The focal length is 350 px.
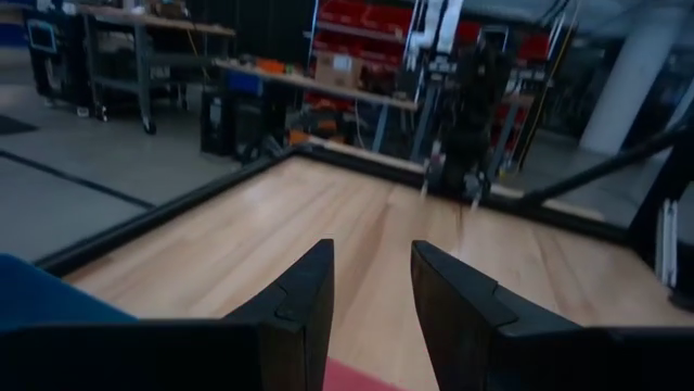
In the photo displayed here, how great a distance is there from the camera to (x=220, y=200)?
0.557 m

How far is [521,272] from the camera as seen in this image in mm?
522

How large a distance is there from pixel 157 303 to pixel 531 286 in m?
0.471

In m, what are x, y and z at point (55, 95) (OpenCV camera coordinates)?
(-2.830, -1.000, 3.347)

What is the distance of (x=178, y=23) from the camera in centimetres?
336.1

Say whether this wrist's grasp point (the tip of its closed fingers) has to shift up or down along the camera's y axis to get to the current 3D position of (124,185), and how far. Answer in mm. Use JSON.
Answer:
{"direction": "up", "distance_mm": 108}

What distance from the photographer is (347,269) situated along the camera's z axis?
1.473ft

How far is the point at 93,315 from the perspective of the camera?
250 mm

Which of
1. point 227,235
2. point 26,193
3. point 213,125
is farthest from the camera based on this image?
point 213,125

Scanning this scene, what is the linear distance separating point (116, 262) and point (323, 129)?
242.4 cm

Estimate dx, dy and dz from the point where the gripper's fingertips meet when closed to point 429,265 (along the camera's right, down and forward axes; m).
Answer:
(0.010, -0.002, -0.021)

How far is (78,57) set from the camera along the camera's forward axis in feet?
10.460

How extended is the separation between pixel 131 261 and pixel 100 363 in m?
0.419

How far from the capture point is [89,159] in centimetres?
252.9

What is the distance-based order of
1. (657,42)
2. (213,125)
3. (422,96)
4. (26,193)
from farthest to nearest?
(657,42)
(213,125)
(422,96)
(26,193)

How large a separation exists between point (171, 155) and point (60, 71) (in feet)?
5.079

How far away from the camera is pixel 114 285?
1.152 feet

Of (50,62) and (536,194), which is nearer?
(536,194)

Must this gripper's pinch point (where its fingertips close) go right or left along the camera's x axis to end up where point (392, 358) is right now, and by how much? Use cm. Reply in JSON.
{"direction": "right", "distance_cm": 3.0}

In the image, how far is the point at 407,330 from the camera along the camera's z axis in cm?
37.0

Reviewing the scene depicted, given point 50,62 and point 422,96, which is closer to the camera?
point 422,96

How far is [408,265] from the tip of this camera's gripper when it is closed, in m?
0.389

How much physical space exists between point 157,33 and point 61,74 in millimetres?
954

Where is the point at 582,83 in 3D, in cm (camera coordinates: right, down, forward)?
(316.0, -156.5, 470.5)

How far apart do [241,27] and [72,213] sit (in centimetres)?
332.5

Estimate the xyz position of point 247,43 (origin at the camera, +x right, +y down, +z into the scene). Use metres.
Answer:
(-1.279, -1.945, 4.393)
